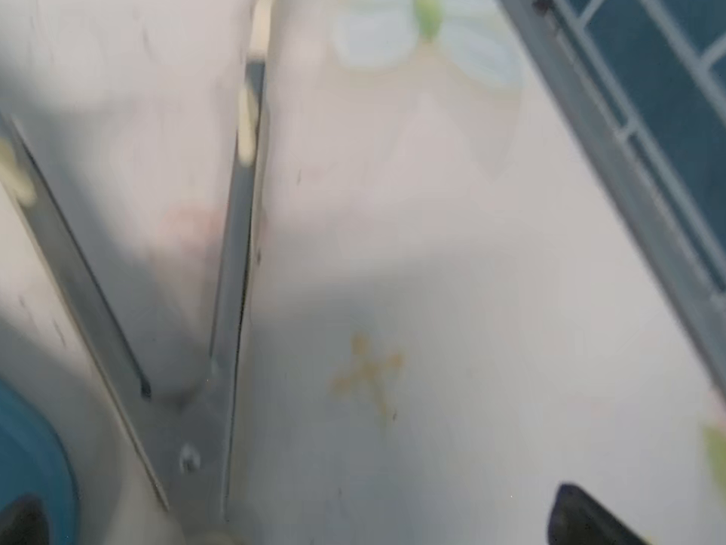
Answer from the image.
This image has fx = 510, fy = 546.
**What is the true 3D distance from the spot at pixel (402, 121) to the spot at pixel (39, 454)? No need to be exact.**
about 7 inches

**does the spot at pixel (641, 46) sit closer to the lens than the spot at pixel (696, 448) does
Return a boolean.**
false

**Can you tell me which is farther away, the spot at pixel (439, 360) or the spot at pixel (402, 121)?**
the spot at pixel (402, 121)

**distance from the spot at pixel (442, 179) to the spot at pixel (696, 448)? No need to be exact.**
about 5 inches

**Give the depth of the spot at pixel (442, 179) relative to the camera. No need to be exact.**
about 8 inches

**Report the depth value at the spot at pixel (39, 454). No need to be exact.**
about 5 inches

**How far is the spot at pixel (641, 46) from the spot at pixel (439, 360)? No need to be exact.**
about 8 inches

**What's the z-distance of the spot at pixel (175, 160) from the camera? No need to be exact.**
about 7 inches

